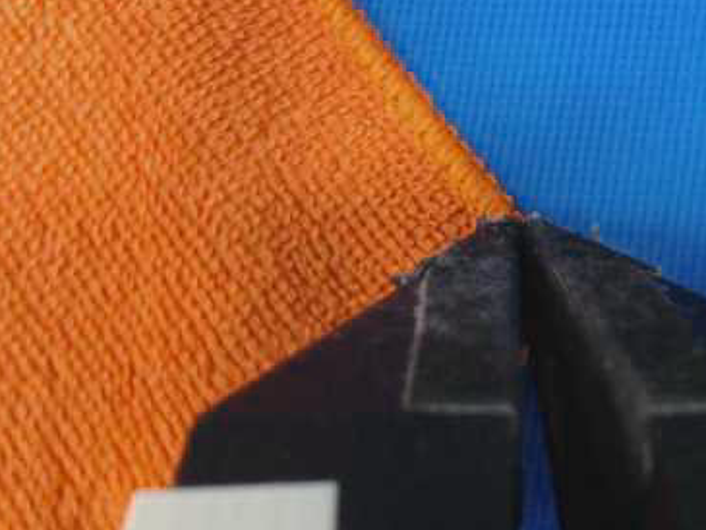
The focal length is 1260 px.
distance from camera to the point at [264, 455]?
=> 0.082m
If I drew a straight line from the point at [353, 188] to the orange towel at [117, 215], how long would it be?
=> 0.030m
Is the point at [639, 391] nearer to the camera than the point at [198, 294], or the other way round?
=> The point at [639, 391]
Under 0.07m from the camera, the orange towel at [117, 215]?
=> No
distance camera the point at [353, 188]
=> 0.163m
